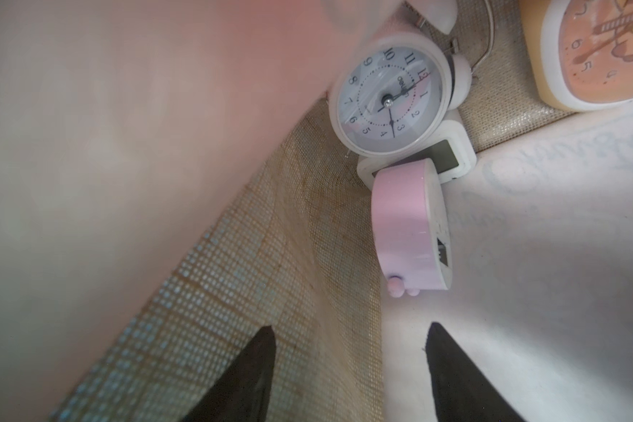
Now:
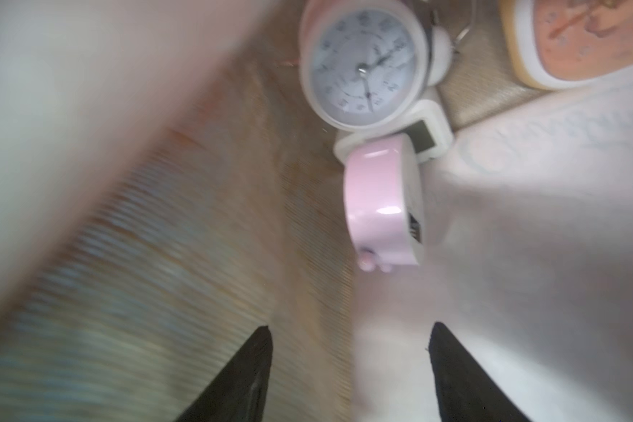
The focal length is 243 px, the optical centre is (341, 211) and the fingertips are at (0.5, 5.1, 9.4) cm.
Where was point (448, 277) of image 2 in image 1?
[476, 300]
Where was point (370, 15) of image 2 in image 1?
[396, 51]
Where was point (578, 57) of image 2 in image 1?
[605, 80]
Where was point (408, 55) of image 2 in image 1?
[431, 84]
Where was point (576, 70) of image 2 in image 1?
[603, 93]
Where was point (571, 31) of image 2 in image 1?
[597, 56]
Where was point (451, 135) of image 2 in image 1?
[474, 156]
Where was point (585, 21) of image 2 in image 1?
[612, 46]
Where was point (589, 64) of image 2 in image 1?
[616, 87]
